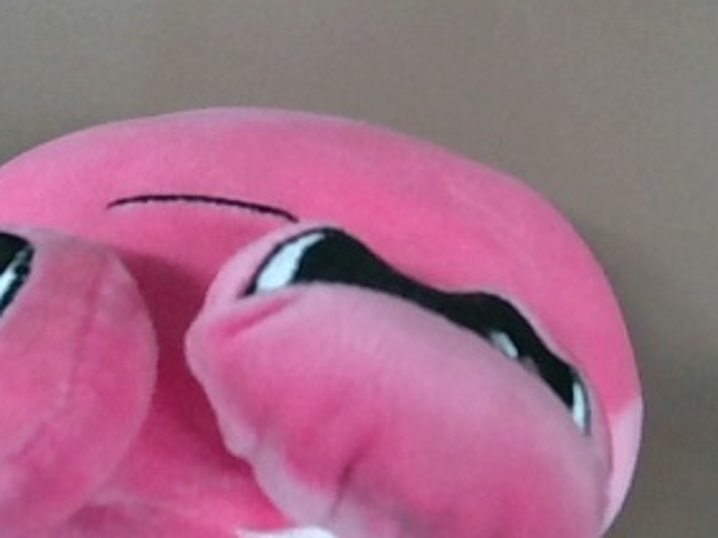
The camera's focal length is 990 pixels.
Does the camera see the spot at pixel [318, 503] at a greater distance than the spot at pixel [8, 199]? Yes or no?

no

How far back from the lens is the spot at pixel [244, 143]?

19.2cm

Give me the range from the camera to the spot at pixel [409, 364].

12.0cm

depth check: the spot at pixel [475, 336] beyond the spot at pixel [709, 450]? Yes or no?

no

Give the depth of the spot at pixel [681, 435] relative to the camera.

30.5cm

